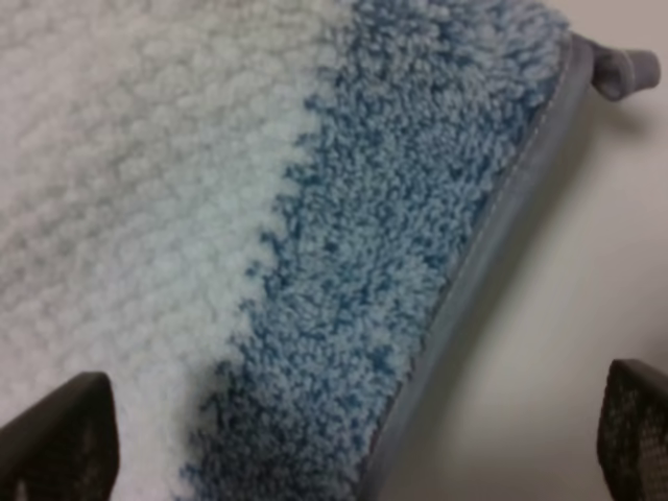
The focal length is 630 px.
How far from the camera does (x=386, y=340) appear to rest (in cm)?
14.2

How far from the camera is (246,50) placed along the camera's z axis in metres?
0.135

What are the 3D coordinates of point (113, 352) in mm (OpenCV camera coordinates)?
(-53, 24, 151)

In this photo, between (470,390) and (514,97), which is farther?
(470,390)

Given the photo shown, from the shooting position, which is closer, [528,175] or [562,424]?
[528,175]

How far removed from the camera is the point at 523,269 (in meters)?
0.173

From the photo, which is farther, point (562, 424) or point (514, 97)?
point (562, 424)

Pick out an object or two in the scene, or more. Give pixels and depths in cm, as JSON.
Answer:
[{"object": "small grey tag", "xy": [625, 73], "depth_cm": 14.9}, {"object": "towel", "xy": [501, 209], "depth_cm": 13.6}]

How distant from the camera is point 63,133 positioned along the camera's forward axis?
139 mm

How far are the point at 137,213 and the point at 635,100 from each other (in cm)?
12.6

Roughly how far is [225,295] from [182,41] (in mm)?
57

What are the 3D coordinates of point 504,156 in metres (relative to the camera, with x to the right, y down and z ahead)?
(0.035, -0.020, 0.132)

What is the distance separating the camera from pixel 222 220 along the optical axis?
0.476ft

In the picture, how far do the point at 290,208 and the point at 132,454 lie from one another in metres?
0.070

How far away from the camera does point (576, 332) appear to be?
176 mm

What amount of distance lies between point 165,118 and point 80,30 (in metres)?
0.025

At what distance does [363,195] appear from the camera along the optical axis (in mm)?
142

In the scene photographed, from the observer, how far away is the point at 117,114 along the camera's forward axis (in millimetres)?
138
